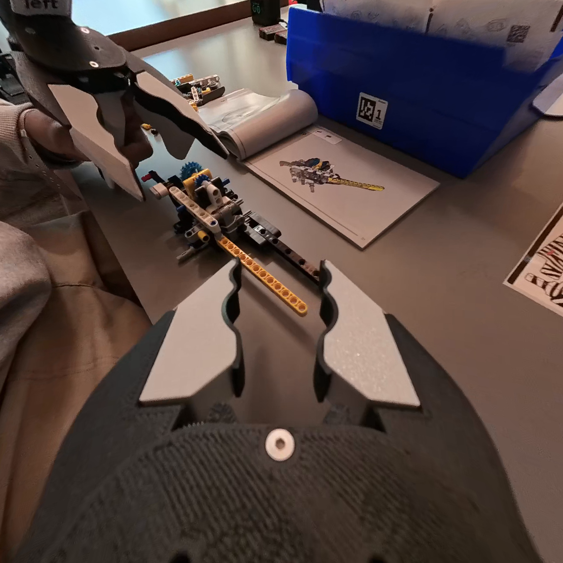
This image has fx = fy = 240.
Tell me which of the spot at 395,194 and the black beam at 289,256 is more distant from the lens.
The spot at 395,194

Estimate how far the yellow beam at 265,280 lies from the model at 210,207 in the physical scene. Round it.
About 0.08 m

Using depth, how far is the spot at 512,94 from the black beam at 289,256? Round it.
About 0.22 m

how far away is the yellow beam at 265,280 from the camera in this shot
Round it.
About 0.18 m

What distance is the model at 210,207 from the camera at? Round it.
About 0.20 m

